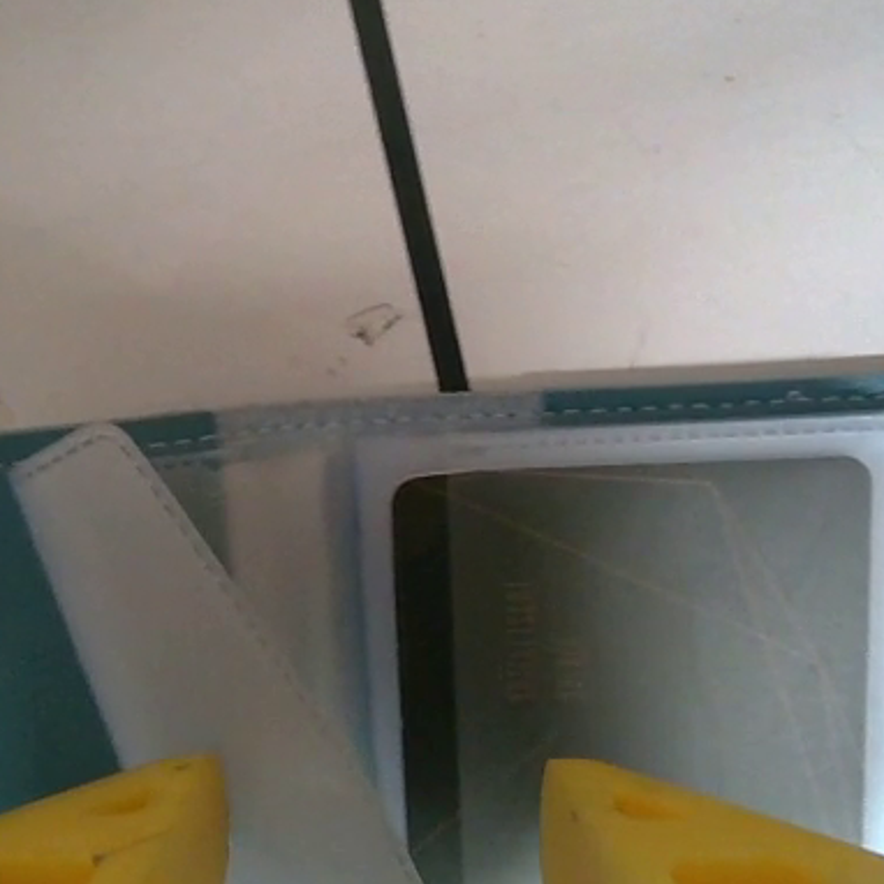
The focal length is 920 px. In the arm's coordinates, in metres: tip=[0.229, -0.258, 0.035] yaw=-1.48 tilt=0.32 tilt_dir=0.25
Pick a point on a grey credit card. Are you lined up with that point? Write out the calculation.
Grey credit card: at (651, 649)
Spot straight below the gripper: (388, 727)
Offset right in the image: about 0.032 m
Offset up in the image: about 0.010 m
Image right, in the arm's axes = (cos(yaw), sin(yaw)) = (cos(-1.48), sin(-1.48)) = (0.091, -0.996)
Image up, in the arm's axes = (-sin(yaw), cos(yaw)) = (0.996, 0.091)
Move = offset right * image right + offset up * image up = 0.032 * (0.091, -0.996) + 0.010 * (0.996, 0.091) = (0.013, -0.031) m
Target = tip + move = (0.229, -0.258) + (0.013, -0.031) = (0.242, -0.289) m
Distance to move = sqrt(0.013^2 + (-0.031)^2) = 0.034 m
Lined up (within 0.02 m)? 0.034 >= 0.02, so no
